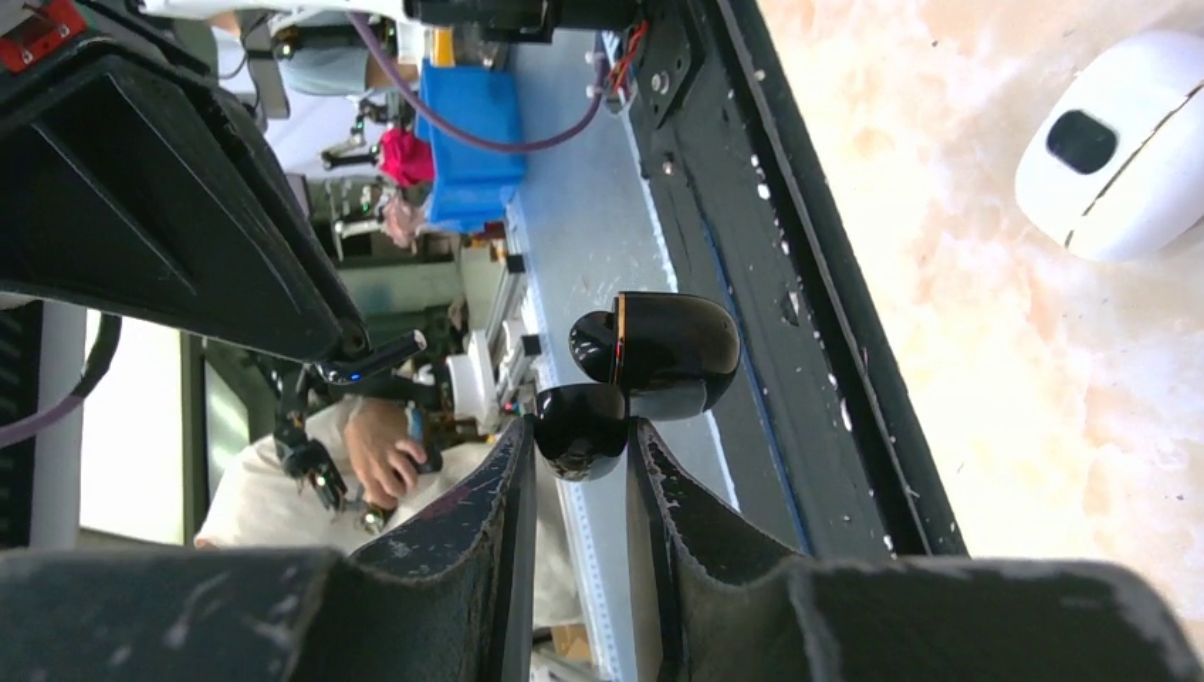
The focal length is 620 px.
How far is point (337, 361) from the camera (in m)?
0.167
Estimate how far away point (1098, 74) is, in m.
0.156
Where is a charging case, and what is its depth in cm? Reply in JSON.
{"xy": [1109, 174], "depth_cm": 15.3}
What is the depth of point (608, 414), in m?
0.128
